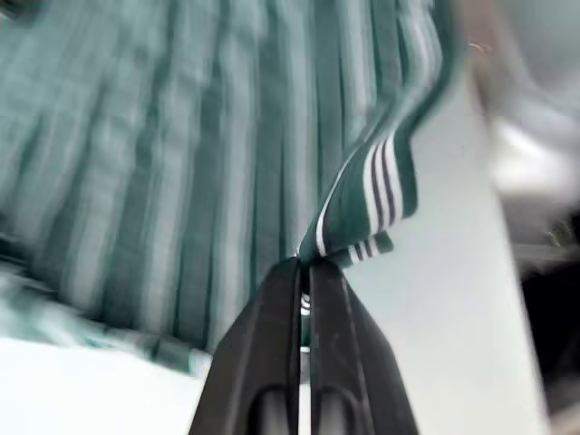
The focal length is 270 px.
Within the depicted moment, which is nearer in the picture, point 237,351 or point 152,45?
point 237,351

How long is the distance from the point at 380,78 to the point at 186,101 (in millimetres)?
111

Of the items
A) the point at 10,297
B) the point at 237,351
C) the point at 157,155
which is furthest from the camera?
the point at 157,155

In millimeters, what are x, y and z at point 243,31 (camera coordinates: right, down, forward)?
(-34, -133, 178)

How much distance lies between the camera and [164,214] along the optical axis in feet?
0.461

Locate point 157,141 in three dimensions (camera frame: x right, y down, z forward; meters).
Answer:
(-0.077, -0.053, 0.153)

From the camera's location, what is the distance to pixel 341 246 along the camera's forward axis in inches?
4.03

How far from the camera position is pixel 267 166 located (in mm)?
144

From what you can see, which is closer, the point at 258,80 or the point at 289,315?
the point at 289,315

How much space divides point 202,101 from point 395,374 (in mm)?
167

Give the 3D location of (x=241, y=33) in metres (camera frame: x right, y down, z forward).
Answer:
(-0.035, -0.130, 0.177)

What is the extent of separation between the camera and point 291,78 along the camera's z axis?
0.163 metres

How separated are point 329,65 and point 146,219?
0.440 feet

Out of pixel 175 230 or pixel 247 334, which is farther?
pixel 175 230

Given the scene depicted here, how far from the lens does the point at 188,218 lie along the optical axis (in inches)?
5.51

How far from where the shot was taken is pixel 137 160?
0.491 ft

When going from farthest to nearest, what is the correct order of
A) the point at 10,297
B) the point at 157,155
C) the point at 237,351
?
the point at 157,155 > the point at 10,297 > the point at 237,351

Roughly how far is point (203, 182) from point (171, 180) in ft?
0.056

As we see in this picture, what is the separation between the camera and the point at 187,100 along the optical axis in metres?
0.161

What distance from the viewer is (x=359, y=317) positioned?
65 millimetres

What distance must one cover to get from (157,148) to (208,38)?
8.6cm

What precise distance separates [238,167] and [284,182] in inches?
1.08

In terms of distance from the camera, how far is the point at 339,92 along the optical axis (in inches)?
6.02
